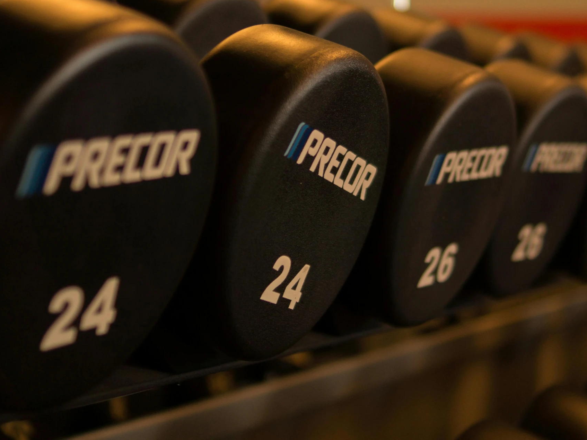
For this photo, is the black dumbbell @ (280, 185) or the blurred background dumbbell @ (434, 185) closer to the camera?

I'd say the black dumbbell.

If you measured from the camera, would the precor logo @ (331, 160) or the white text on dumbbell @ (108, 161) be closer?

The white text on dumbbell, it seems.

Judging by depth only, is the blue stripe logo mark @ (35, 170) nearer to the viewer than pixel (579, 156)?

Yes

